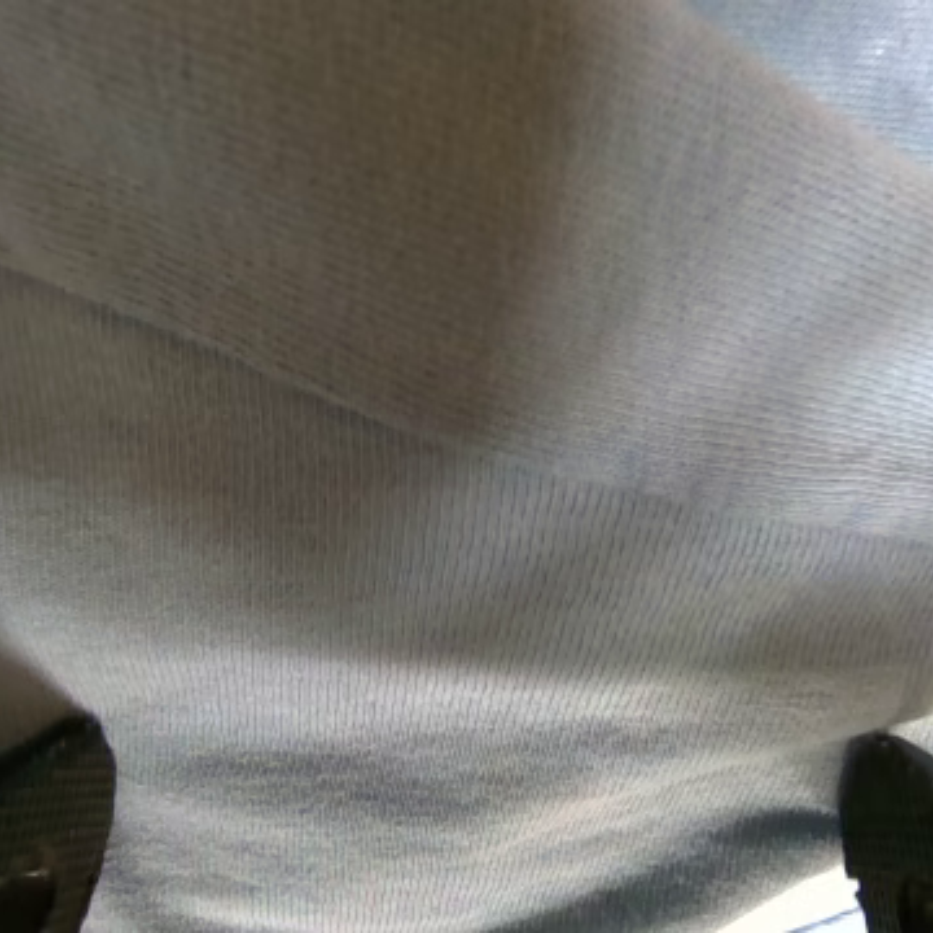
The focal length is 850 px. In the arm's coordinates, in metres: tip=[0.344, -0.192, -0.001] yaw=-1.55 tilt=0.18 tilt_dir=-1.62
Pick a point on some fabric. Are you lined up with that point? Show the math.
Fabric: pixel (483, 426)
Going straight down, the gripper lands at: (475, 767)
Offset right in the picture ≈ 0.001 m
Offset up in the picture ≈ 0.043 m
Picture right, in the arm's axes = (cos(yaw), sin(yaw)) = (cos(-1.55), sin(-1.55)) = (0.021, -1.000)
Picture up, in the arm's axes = (-sin(yaw), cos(yaw)) = (1.000, 0.021)
Move = offset right · picture right + offset up · picture up = 0.001 · (0.021, -1.000) + 0.043 · (1.000, 0.021) = (0.043, 0.000) m
Goal = tip + move = (0.344, -0.192) + (0.043, 0.000) = (0.387, -0.192) m
Length of the move = √(0.043² + 0.000²) = 0.043 m
Lined up (within 0.02 m)? 0.043 ≥ 0.02, so no
